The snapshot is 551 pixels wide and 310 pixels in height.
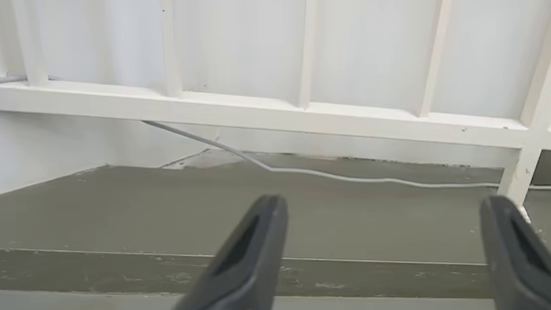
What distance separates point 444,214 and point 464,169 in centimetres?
19.7

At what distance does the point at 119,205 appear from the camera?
0.829 m

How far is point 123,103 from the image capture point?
29.81 inches

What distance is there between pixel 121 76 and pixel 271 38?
0.887ft

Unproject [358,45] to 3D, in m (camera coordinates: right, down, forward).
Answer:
(0.160, -0.212, 0.941)

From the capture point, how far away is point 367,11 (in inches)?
35.96

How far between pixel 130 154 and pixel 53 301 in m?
0.303

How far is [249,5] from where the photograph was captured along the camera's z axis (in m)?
0.917

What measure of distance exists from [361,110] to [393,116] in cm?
5.1

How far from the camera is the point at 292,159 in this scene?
3.249 feet

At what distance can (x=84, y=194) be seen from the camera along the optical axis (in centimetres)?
85.2

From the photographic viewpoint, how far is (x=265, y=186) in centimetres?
89.0

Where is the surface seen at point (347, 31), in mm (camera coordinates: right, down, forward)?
(137, -235, 932)

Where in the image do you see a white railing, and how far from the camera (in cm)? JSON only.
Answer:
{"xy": [426, 125], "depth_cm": 74.2}

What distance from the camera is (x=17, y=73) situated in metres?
0.775
